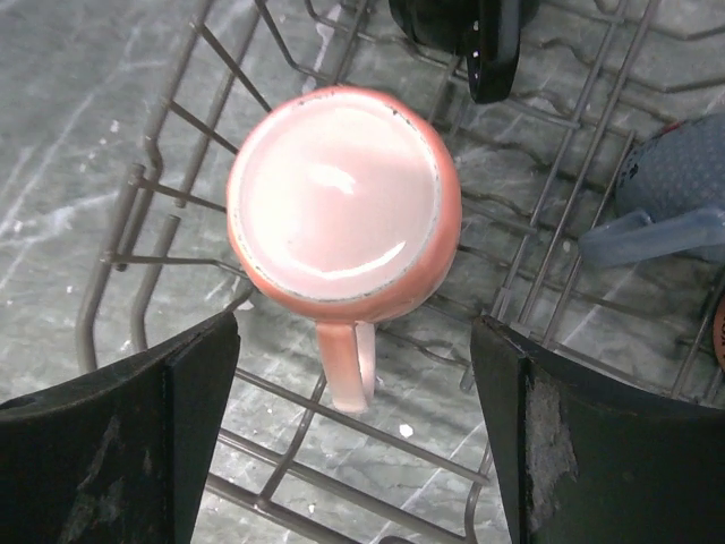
<question>To tow the pale pink cup located at column 343, row 189 over to the grey-blue cup located at column 671, row 184, which way should the robot drag it, left or right?</question>
<answer>Right</answer>
<question>In this photo, which edge of the grey-blue cup located at column 671, row 184 faces toward the pale pink cup located at column 343, row 189: left or right?</question>
<answer>Left</answer>
